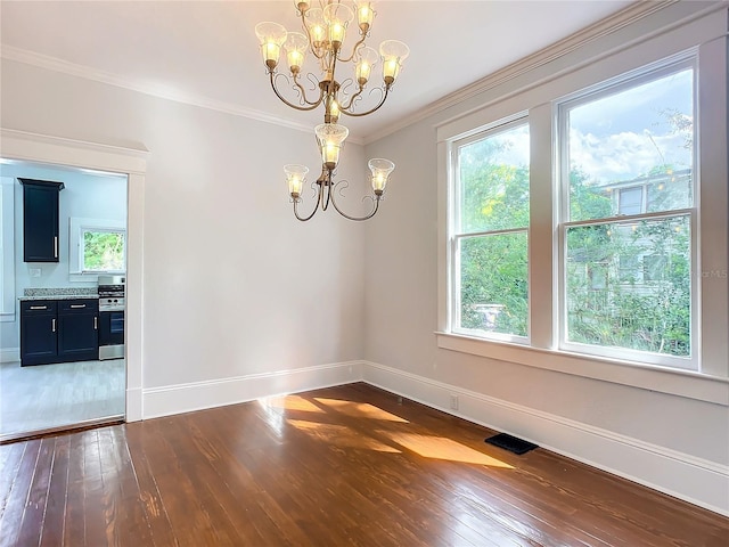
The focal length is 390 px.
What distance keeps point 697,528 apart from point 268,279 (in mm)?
3726

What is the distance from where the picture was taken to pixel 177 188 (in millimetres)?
3695

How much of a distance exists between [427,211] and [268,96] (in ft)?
6.21

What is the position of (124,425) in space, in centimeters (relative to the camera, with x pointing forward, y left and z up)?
(340, 207, -131)

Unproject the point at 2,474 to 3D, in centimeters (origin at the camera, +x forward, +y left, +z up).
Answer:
(255, 234, -130)

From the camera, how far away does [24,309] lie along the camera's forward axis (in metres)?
5.52

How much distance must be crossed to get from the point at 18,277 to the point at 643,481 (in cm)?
776

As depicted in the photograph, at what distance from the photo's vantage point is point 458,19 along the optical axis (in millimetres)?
2598

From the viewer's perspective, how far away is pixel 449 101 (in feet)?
12.2

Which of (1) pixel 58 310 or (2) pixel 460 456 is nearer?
(2) pixel 460 456

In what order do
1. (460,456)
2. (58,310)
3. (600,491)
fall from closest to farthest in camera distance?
1. (600,491)
2. (460,456)
3. (58,310)

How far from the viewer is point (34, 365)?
5531 mm

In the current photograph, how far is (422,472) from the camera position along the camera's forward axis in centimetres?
260

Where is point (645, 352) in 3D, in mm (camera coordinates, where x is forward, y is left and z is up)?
(2521, -1799, -507)

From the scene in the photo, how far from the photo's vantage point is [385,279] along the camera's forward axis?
181 inches

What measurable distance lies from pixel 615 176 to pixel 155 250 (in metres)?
3.76

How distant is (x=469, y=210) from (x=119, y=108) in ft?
10.7

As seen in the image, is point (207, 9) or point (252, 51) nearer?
point (207, 9)

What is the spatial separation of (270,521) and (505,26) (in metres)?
3.36

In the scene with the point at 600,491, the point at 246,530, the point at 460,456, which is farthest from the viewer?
the point at 460,456

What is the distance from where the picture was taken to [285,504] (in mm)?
2238

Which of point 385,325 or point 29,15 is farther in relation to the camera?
point 385,325

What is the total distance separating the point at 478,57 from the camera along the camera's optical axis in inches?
120
